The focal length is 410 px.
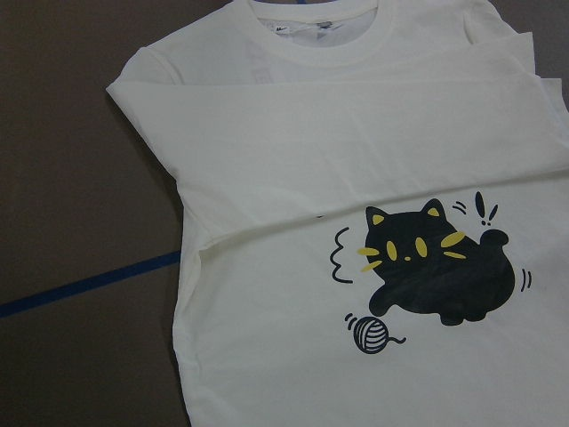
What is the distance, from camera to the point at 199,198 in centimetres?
37.3

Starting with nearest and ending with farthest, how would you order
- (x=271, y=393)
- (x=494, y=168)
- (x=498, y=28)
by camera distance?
1. (x=271, y=393)
2. (x=494, y=168)
3. (x=498, y=28)

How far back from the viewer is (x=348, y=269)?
375 millimetres

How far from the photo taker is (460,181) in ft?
1.399

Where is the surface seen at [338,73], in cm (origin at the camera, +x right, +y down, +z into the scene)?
(5.8, -15.6, 45.2)

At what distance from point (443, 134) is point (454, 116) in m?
0.030

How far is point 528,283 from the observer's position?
0.402 m

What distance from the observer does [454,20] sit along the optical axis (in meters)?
0.510

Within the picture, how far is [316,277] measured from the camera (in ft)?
1.205

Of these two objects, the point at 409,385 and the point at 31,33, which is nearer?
the point at 409,385

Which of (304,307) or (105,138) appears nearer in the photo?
(304,307)

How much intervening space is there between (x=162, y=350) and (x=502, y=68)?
487mm

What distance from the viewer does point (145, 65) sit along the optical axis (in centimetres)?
41.4

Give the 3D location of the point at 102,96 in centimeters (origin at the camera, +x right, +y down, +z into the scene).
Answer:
(-17.4, -11.4, 39.5)

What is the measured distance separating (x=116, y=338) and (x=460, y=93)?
0.429 metres

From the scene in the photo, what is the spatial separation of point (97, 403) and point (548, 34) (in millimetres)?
651

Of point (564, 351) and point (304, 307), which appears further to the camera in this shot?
point (564, 351)

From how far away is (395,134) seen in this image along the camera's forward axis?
431mm

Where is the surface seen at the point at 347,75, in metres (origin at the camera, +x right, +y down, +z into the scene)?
(0.068, -0.154, 0.453)

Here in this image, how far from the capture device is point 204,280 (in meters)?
0.348

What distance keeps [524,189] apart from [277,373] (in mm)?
320

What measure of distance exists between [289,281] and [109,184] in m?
0.180

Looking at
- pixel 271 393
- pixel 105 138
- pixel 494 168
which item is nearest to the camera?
pixel 271 393
